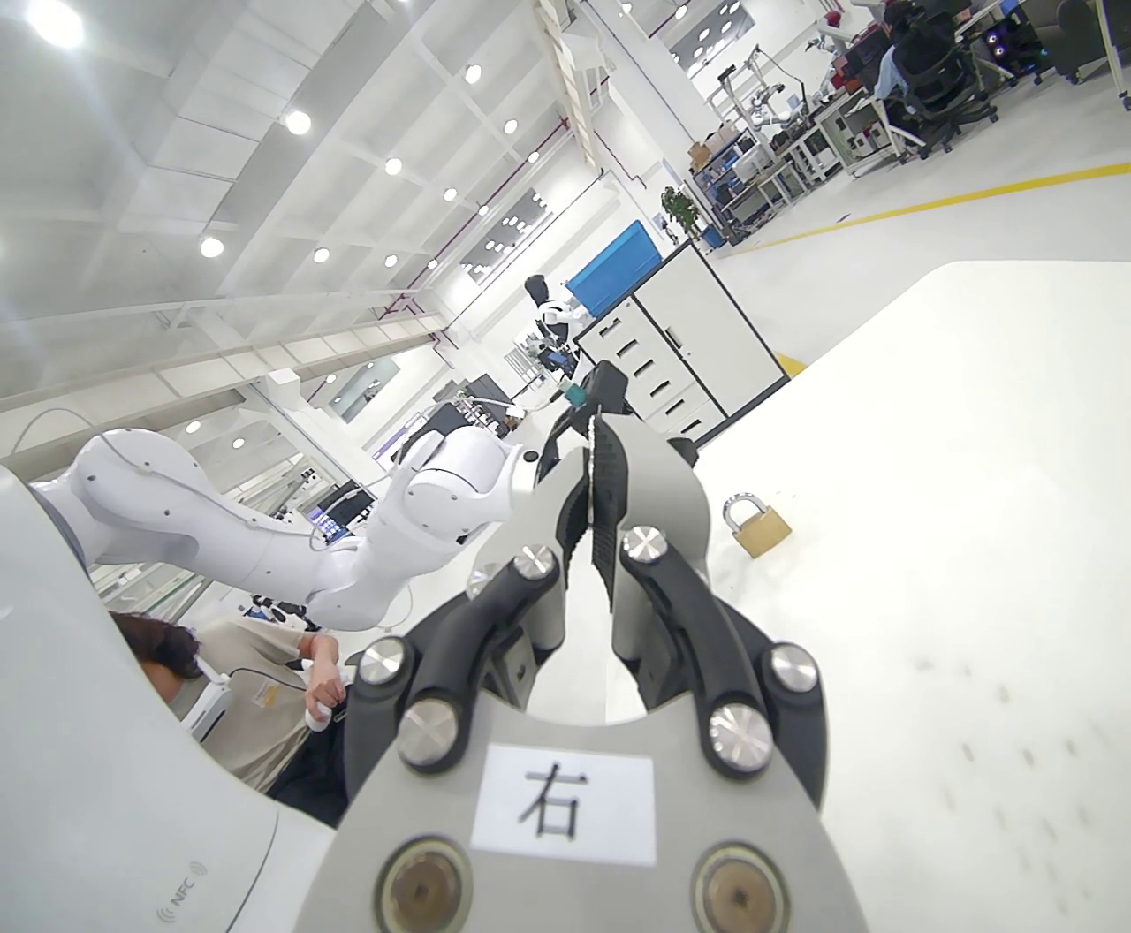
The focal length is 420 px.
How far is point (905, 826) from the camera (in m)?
0.178
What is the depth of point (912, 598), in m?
0.260
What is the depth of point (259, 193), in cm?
352.2
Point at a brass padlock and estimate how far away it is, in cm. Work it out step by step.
Location: (767, 529)
Endpoints: (734, 537), (769, 507)
Apparent size = √((769 − 734)² + (537 − 507)²) = 46 px
True size ≈ 4.2 cm
Distance = focal length × true size / apparent size = 420 × 4.2 / 46 = 38.3 cm
